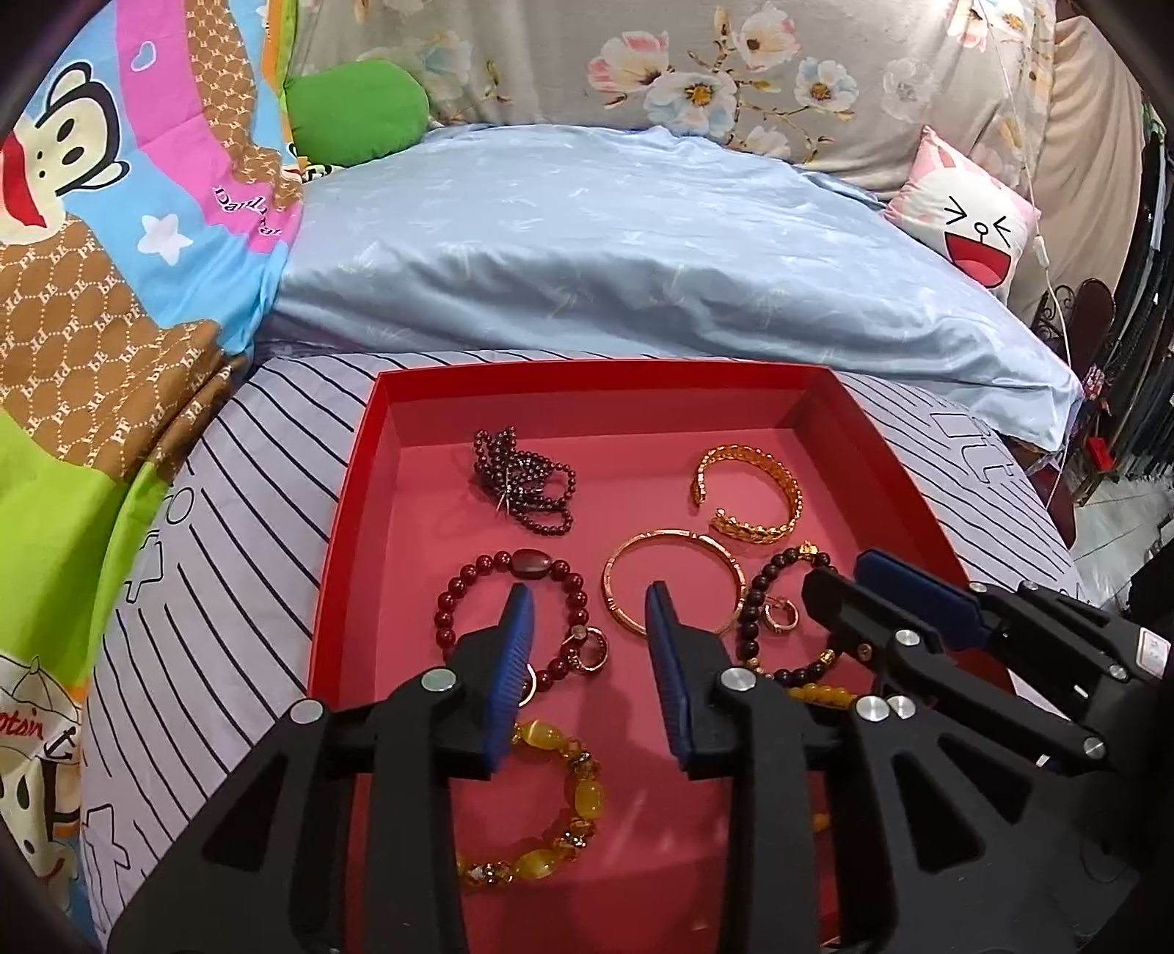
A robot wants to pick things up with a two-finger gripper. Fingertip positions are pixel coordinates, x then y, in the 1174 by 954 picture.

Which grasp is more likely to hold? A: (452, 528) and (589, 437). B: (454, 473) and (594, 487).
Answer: B

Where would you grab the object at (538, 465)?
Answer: [[451, 484], [597, 477]]

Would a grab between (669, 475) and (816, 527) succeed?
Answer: Yes

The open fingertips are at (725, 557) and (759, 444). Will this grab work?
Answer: No

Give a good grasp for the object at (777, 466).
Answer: [[674, 480], [808, 498]]

